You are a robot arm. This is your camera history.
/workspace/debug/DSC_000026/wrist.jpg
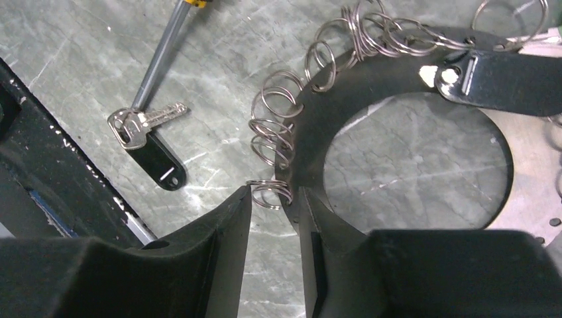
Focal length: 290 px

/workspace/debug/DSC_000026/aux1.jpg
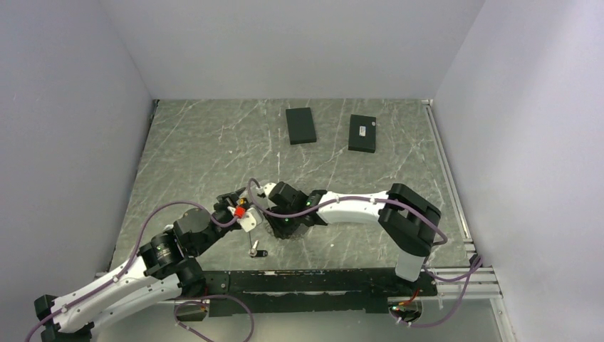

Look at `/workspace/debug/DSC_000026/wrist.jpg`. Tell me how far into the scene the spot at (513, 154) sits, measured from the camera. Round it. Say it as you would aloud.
Thirteen centimetres
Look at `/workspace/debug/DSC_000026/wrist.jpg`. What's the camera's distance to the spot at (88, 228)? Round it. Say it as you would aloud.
Twenty-two centimetres
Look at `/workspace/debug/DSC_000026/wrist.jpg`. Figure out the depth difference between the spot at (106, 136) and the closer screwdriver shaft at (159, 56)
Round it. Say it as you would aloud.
Four centimetres
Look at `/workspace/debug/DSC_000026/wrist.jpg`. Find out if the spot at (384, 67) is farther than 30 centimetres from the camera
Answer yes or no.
No
